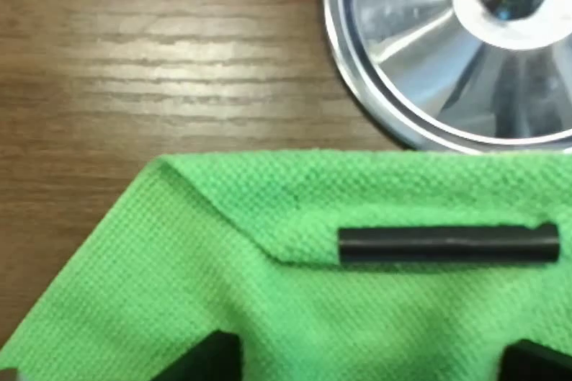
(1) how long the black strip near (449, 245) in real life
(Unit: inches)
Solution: 2.3 inches
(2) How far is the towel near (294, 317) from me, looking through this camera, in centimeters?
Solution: 15.4 centimeters
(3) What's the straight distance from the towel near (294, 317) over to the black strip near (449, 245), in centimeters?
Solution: 4.7 centimeters
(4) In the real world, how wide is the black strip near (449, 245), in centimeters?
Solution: 1.0 centimeters
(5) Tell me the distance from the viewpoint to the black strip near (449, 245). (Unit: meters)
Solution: 0.143 meters
